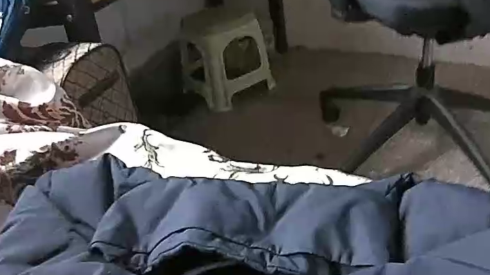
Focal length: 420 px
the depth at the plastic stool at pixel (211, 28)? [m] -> roughly 1.36 m
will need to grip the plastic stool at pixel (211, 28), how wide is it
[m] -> roughly 0.30 m
